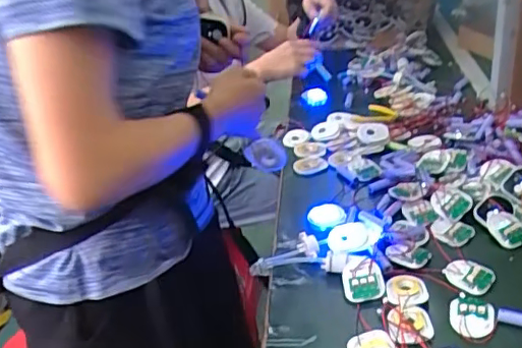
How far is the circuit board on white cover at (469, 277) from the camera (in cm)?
72.1
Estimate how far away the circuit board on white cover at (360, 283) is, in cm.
72.2
